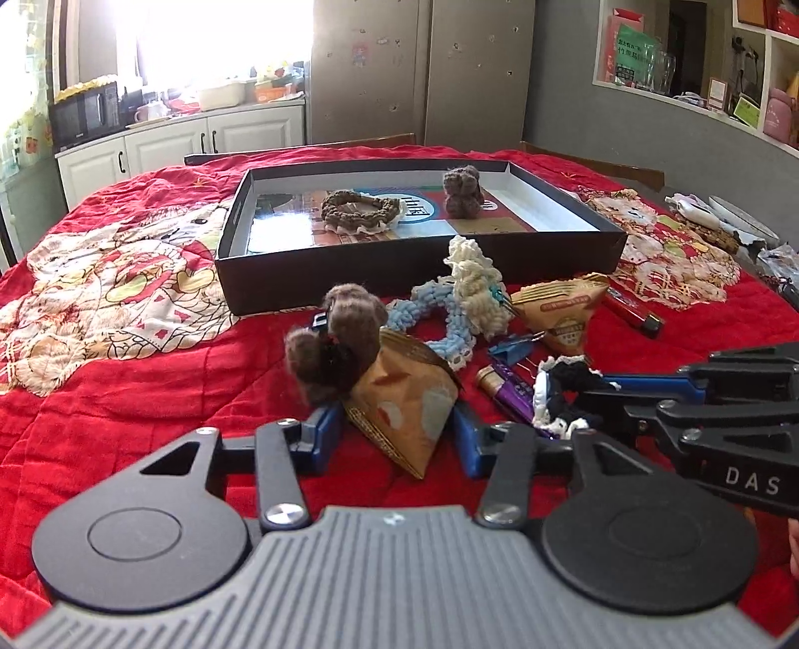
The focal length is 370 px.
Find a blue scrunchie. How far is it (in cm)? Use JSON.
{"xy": [440, 319], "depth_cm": 22.2}
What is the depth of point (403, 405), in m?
0.135
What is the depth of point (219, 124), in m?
1.399
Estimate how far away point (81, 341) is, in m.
0.190
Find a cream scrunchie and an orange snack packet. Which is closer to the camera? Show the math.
Cream scrunchie: pixel (475, 284), depth ≈ 19.5 cm
Orange snack packet: pixel (404, 409), depth ≈ 13.5 cm
Comparison: 13.5 < 19.5
Closer to the camera: orange snack packet
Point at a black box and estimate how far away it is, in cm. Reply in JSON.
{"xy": [399, 284], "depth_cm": 24.1}
